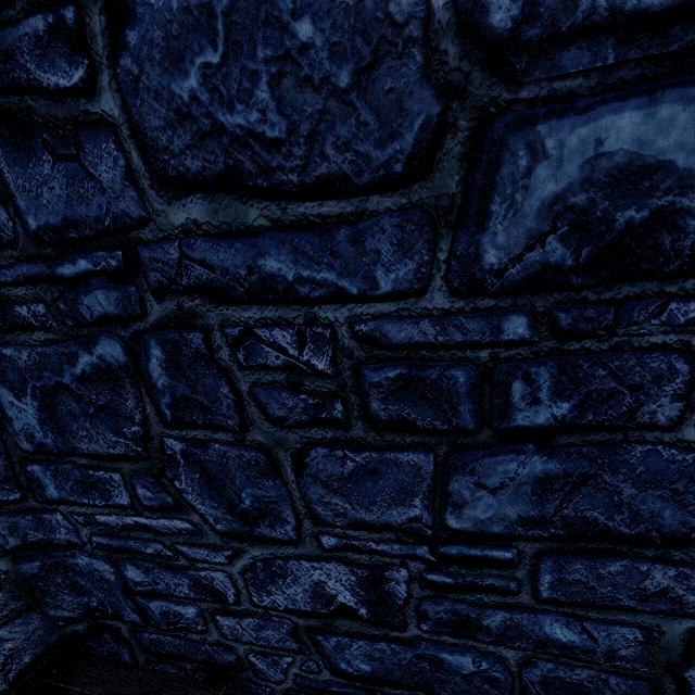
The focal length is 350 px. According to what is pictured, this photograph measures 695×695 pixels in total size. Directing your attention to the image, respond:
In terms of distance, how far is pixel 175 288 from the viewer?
1624 millimetres

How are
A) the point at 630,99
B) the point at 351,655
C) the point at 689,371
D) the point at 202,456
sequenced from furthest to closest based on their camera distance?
the point at 351,655
the point at 202,456
the point at 689,371
the point at 630,99

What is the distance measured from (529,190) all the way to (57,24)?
186 centimetres

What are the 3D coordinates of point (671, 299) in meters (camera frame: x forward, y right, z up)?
(1.22, 1.14, 0.17)

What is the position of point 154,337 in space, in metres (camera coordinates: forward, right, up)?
(1.75, -0.97, 0.05)

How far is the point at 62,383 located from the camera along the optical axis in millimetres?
2014

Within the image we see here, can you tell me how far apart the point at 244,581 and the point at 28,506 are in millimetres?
1714

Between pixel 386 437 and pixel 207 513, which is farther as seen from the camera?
pixel 207 513

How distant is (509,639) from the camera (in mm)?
2016

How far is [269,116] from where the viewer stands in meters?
1.28

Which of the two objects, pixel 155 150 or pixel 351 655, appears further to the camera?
pixel 351 655

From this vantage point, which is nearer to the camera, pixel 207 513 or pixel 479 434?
pixel 479 434

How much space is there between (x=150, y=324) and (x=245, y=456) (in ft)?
2.81

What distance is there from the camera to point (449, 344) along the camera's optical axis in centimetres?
145

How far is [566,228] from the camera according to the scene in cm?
121

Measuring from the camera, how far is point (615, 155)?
3.64 ft

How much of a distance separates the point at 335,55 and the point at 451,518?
2038mm

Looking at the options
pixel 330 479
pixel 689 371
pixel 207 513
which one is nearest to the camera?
pixel 689 371

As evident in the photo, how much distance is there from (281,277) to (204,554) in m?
2.00

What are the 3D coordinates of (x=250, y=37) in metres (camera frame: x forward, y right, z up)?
(1.20, -0.34, 1.07)

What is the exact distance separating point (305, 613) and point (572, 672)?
162cm

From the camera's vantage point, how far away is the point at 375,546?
1.97 meters

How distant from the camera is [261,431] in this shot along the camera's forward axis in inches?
72.2
